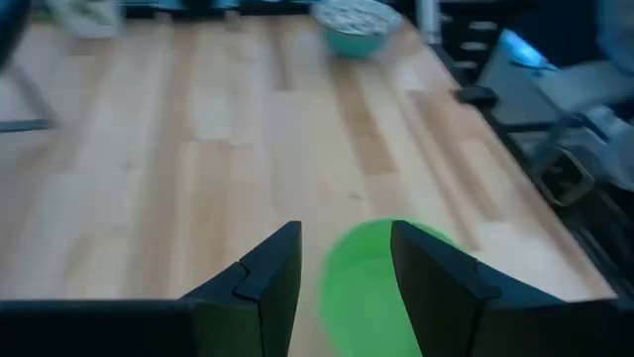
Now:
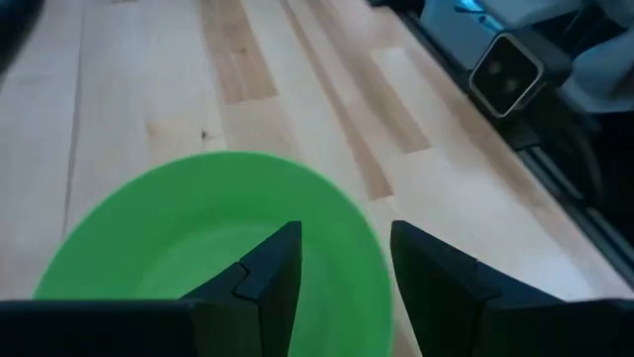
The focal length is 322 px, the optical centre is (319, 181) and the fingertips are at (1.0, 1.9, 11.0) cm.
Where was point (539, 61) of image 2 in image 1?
[588, 173]
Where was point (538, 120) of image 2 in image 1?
[587, 211]
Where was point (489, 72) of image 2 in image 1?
[552, 173]
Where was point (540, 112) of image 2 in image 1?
[589, 206]
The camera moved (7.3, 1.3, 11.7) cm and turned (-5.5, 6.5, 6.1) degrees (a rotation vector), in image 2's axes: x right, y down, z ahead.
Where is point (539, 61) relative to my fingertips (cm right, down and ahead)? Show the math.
Same point in image 1: (588, 173)
Lens distortion: small
Without the rotation = (588, 173) rotated by (5.5, -6.5, -6.1) degrees = (530, 119)
Parallax in y = 119 − 61 = 58 px
Pixels from centre = 119 − 181 = -62 px
Depth = (focal length × move down − pixels from centre × move ahead) ÷ parallax = (322 × 1.3 − (-62) × 11.7) ÷ 58 = (418.6 − (-725.4)) ÷ 58 = 1144 ÷ 58 = 19.7 cm
Right of the camera ≈ 13.7 cm
Down from the camera ≈ -7.4 cm
Offset = (right, down, depth) − fingertips = (13.7, -7.4, 19.7) − (1.0, 1.9, 11.0) = (12.7, -9.3, 8.7) cm
Between the fingers? no
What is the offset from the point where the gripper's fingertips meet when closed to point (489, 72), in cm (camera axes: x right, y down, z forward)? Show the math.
Same point in image 1: (552, 173)
Lens distortion: small
Without the rotation = (552, 173) rotated by (5.5, -6.5, -6.1) degrees = (499, 122)
Parallax in y = 122 − 72 = 50 px
Pixels from centre = 122 − 181 = -59 px
Depth = (focal length × move down − pixels from centre × move ahead) ÷ parallax = (322 × 1.3 − (-59) × 11.7) ÷ 50 = (418.6 − (-690.3)) ÷ 50 = 1108.9 ÷ 50 = 22.2 cm
Right of the camera ≈ 11.9 cm
Down from the camera ≈ -7.6 cm
Offset = (right, down, depth) − fingertips = (11.9, -7.6, 22.2) − (1.0, 1.9, 11.0) = (10.9, -9.5, 11.2) cm
Between the fingers? no
